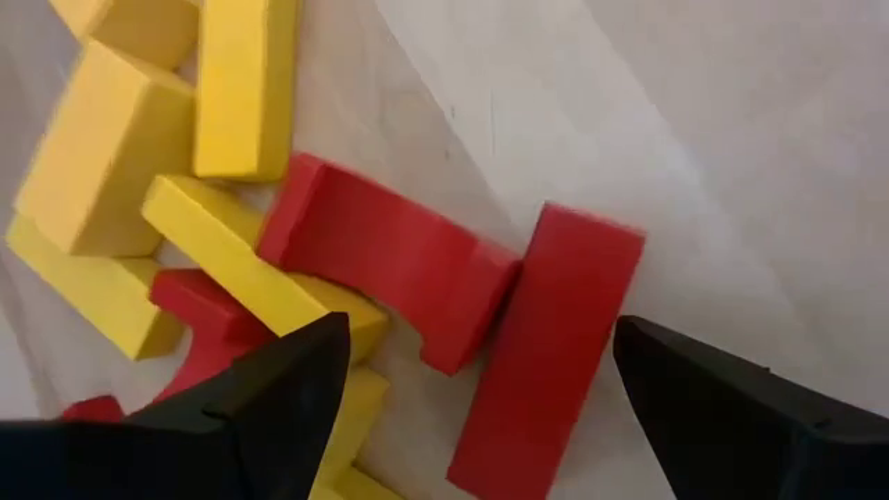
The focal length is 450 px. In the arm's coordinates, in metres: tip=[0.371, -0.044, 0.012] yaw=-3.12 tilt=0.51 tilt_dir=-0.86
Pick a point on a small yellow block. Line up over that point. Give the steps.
Small yellow block: at (202, 220)
Going straight down, the gripper lands at: (488, 329)
Gap right in the picture ~ -0.081 m
Gap up in the picture ~ 0.029 m
Picture right, in the arm's axes = (cos(yaw), sin(yaw)) = (cos(-3.12), sin(-3.12)) = (-1.000, -0.022)
Picture up, in the arm's axes = (-sin(yaw), cos(yaw)) = (0.022, -1.000)
Move = gap right * picture right + gap up * picture up = -0.081 * (-1.000, -0.022) + 0.029 * (0.022, -1.000) = (0.082, -0.027) m
Goal = tip + move = (0.371, -0.044) + (0.082, -0.027) = (0.453, -0.071) m
Distance to move = sqrt(0.082**2 + (-0.027)**2) = 0.086 m
Lined up before moving (within 0.02 m)? 0.086 >= 0.02, so no
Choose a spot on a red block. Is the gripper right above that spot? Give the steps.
Red block: at (585, 250)
Going straight down, the gripper lands at: (488, 329)
Gap right in the picture ~ 0.022 m
Gap up in the picture ~ 0.019 m
Picture right, in the arm's axes = (cos(yaw), sin(yaw)) = (cos(-3.12), sin(-3.12)) = (-1.000, -0.022)
Picture up, in the arm's axes = (-sin(yaw), cos(yaw)) = (0.022, -1.000)
Move = gap right * picture right + gap up * picture up = 0.022 * (-1.000, -0.022) + 0.019 * (0.022, -1.000) = (-0.022, -0.019) m
Goal = tip + move = (0.371, -0.044) + (-0.022, -0.019) = (0.349, -0.063) m
Distance to move = sqrt((-0.022)**2 + (-0.019)**2) = 0.029 m
Lined up (within 0.02 m)? 0.029 >= 0.02, so no
